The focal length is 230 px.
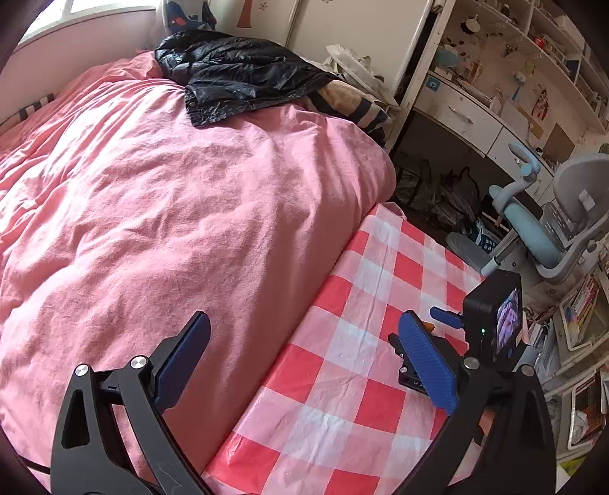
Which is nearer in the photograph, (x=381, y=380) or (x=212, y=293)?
(x=212, y=293)

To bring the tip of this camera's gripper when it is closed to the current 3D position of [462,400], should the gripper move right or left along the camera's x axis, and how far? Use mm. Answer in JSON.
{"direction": "right", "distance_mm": 50}

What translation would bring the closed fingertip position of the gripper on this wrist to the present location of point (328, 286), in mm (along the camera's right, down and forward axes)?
(32, 13, 154)

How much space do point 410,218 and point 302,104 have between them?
1.02 m

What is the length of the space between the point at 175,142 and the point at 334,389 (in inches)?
15.12

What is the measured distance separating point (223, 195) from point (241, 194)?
23 mm

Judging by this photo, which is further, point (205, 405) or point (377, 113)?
point (377, 113)

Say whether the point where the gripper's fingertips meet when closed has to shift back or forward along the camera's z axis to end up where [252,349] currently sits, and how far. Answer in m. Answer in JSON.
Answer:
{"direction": "forward", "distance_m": 0.063}

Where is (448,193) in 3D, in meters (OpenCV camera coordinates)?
(0.886, -0.332, 1.212)

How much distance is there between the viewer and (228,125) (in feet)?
1.23

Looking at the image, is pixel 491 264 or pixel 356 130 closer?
pixel 356 130

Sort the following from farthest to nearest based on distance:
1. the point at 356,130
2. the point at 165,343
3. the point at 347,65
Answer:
the point at 347,65, the point at 356,130, the point at 165,343

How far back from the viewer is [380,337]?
0.26 meters

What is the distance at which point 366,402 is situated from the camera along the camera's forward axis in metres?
0.20

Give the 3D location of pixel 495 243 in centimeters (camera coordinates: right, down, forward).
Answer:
(117.6, -2.5, 107.7)

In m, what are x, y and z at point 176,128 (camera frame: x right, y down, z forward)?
(-0.218, -0.205, 0.323)

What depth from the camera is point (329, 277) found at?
11.64 inches

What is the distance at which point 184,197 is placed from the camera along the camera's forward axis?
0.772 ft

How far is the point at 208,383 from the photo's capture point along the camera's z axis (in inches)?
6.14

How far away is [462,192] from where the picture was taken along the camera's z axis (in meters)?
1.22

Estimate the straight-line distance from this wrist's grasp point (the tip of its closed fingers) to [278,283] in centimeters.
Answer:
10.7

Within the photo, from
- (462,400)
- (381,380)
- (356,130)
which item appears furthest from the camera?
(356,130)

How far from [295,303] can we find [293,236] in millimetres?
76

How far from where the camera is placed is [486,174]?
46.18 inches

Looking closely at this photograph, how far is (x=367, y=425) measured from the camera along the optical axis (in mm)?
182

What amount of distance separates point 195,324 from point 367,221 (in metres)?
0.35

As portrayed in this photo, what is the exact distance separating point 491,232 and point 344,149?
129.7 centimetres
